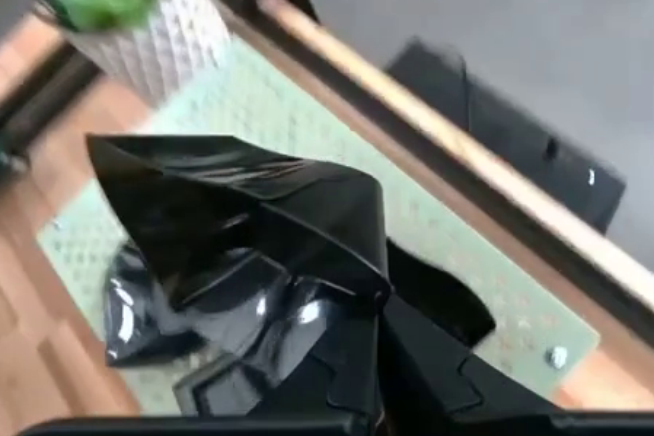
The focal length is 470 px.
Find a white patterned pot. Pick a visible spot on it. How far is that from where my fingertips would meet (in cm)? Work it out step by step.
Where the fingertips would meet: at (378, 310), depth ~ 10.9 cm
White patterned pot: at (153, 54), depth ~ 43.5 cm
Ahead = object depth - fingertip depth = 43.5 - 10.9 = 32.6 cm
Right of the fingertips ~ -17.7 cm
Down from the fingertips ~ -18.2 cm
Total distance = sqrt(ahead**2 + right**2 + down**2) = sqrt(32.6**2 + (-17.7)**2 + (-18.2)**2) = 41.3 cm
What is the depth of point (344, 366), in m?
0.070
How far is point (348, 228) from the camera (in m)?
0.110
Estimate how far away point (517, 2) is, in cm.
142.9
